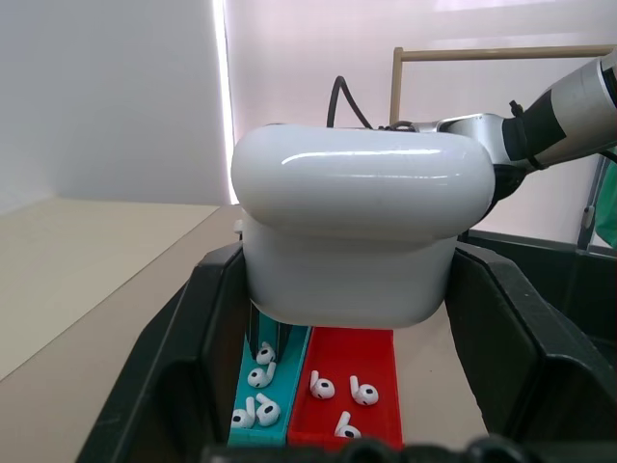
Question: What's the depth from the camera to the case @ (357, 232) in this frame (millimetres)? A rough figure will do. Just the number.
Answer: 79

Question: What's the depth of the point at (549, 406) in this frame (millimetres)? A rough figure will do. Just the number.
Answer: 63

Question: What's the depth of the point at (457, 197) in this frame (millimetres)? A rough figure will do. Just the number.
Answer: 72

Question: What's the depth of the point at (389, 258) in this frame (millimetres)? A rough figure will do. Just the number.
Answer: 85

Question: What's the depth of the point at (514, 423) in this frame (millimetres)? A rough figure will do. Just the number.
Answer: 66

